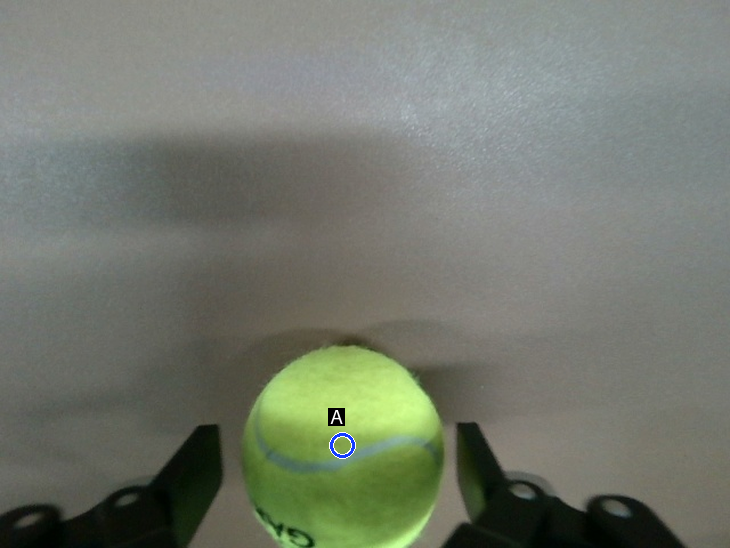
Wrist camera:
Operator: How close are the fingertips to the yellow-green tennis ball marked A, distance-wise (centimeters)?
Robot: About 4.7 centimeters
